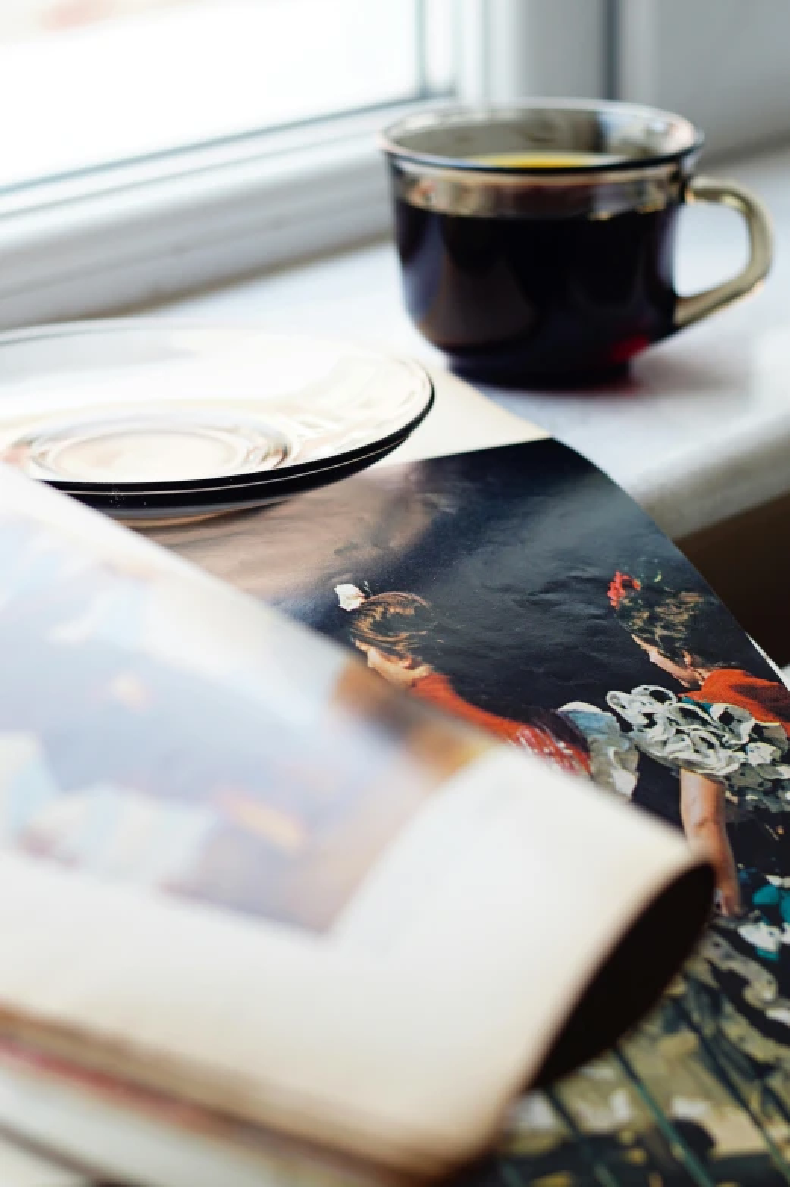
1. Would you mind estimating how wide the mug handle is (inches)?
1.1
2. camera to the cup rim near [536, 105] distance pls
In inches, please.
23.2
3. Give an estimate of the overall length of the cup rim near [536, 105]. In inches, please.
3.6
4. the depth at the mug handle (inches)?
21.7
